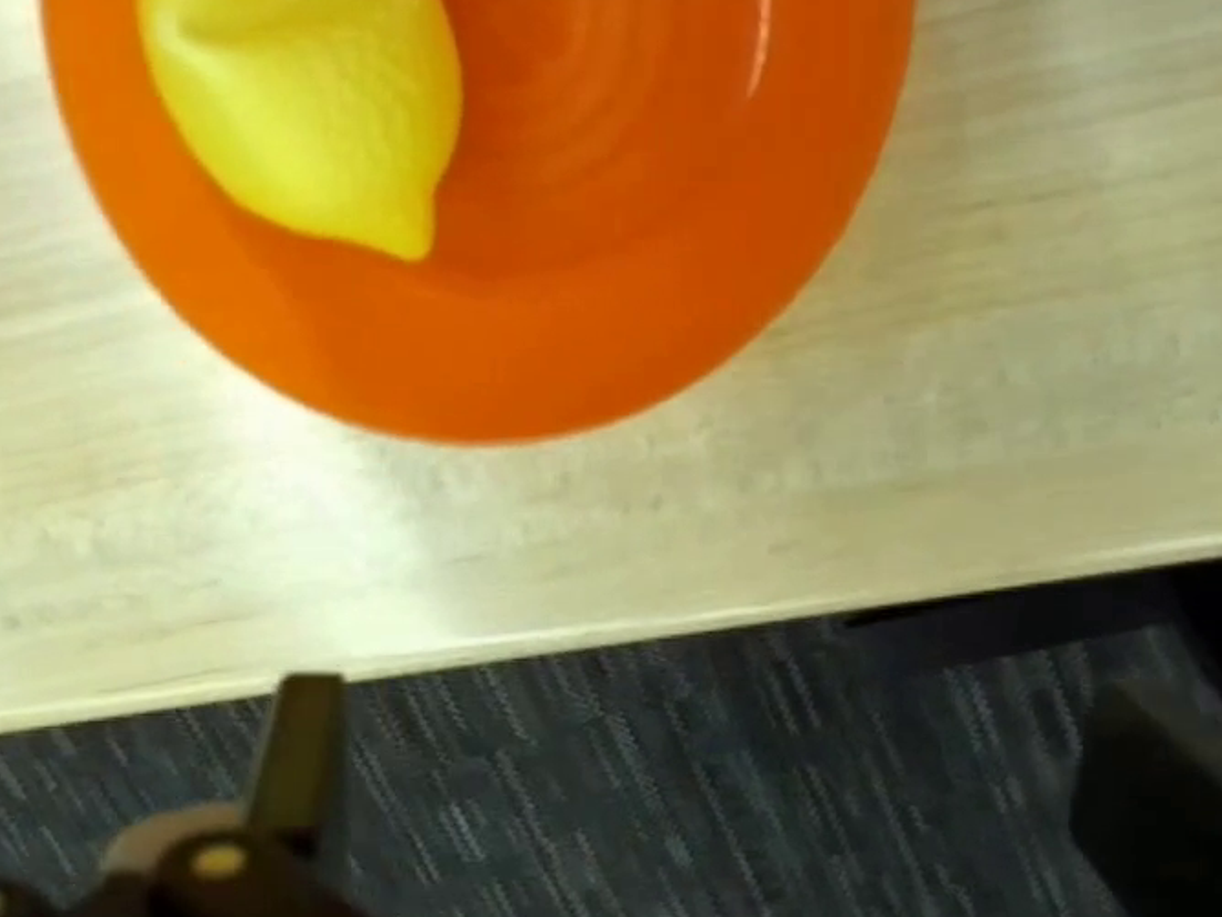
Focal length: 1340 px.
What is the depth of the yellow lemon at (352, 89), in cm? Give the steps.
Actual span: about 4.4 cm
Edge pixels: (156, 89), (461, 89)
Span in the image = 461 - 156 = 305 px
Depth = focal length * actual span / span in the image = 1340 * 4.4 / 305 = 19.3 cm
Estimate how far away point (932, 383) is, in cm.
23.3
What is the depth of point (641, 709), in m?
1.42
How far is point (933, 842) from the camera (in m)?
1.40
